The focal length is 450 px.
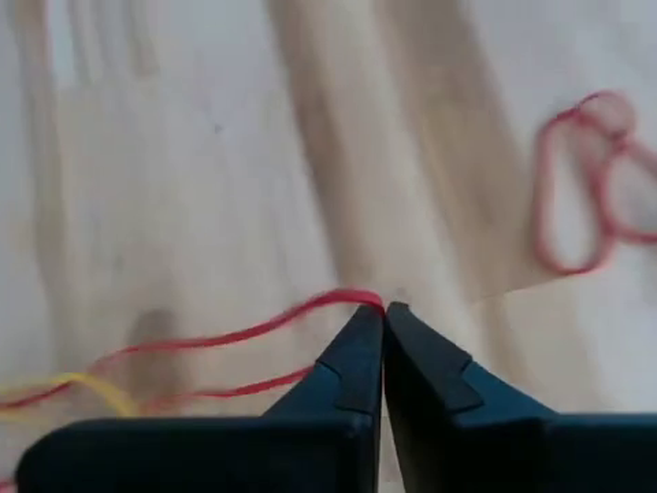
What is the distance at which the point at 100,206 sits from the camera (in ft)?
0.530

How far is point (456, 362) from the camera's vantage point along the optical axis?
7.2 centimetres

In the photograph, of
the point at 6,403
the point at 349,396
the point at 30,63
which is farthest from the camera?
the point at 30,63

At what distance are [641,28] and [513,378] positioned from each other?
17.2 cm

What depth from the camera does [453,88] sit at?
0.183 m

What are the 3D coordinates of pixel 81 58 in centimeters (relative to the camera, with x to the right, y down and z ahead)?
(-9.7, -7.4, 17.6)

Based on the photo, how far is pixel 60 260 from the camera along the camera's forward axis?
6.14 inches

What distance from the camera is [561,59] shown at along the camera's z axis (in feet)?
0.625

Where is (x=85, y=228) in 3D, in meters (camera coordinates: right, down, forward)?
(-0.086, -0.007, 0.159)

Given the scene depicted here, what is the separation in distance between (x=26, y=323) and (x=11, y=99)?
86 millimetres

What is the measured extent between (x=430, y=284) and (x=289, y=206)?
0.059 m

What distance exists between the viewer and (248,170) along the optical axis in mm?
169

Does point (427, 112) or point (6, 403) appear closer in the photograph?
point (6, 403)

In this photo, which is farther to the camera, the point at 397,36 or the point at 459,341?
the point at 397,36

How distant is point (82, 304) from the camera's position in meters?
0.153

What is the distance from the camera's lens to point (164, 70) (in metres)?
0.177

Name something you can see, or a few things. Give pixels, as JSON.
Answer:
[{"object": "red band", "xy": [242, 334]}]

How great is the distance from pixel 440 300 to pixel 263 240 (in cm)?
6.8
